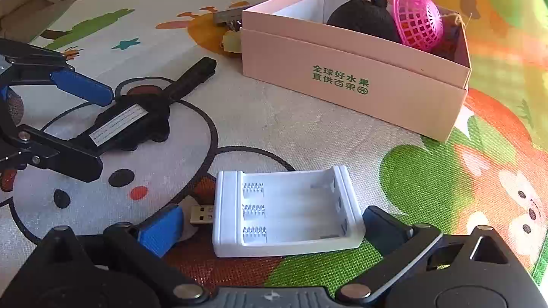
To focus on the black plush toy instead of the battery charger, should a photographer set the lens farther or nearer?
farther
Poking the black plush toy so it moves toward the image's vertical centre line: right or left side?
right
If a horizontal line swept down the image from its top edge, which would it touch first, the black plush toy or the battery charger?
the black plush toy
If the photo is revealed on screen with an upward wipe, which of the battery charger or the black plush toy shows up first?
the battery charger
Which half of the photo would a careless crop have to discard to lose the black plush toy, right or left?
right
